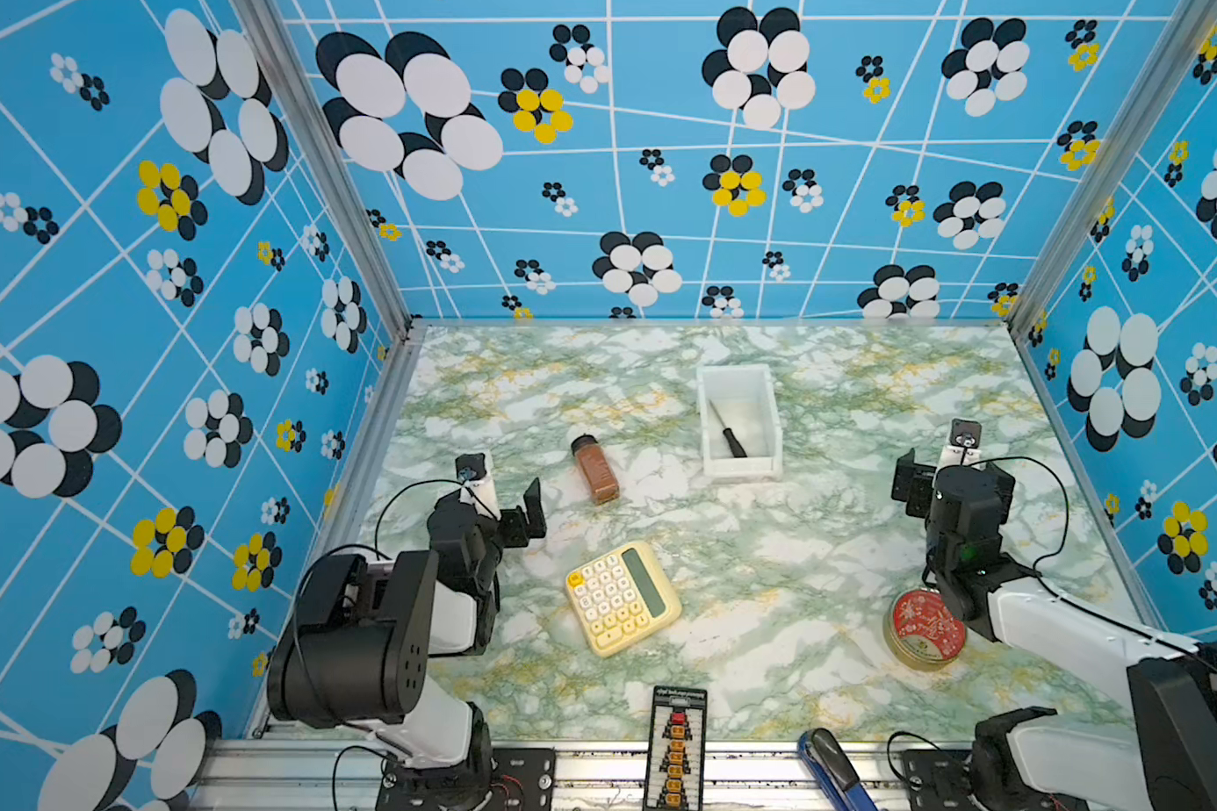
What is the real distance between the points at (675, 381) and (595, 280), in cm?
24.2
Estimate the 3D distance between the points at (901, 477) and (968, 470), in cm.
13.5
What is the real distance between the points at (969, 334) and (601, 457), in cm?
72.7
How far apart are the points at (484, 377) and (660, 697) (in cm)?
61.8
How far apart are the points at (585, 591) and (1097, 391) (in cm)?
86.7
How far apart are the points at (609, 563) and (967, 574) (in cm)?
45.9
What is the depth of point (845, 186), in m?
1.05
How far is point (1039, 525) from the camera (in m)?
0.96
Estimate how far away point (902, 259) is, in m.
1.16
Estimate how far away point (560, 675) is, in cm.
83.3
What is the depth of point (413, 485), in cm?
77.5
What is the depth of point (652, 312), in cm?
125.9
